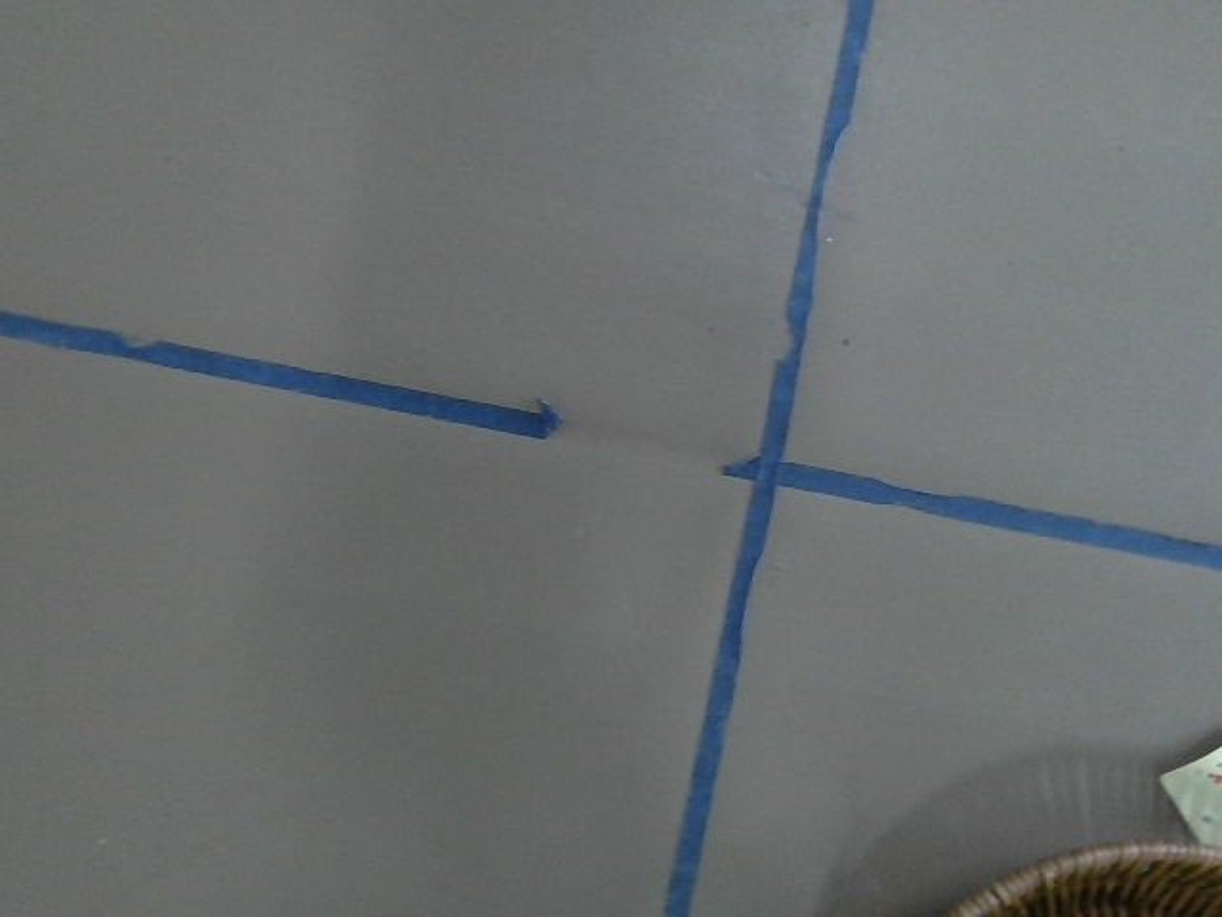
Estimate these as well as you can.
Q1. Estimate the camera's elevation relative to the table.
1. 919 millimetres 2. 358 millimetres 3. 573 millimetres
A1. 2

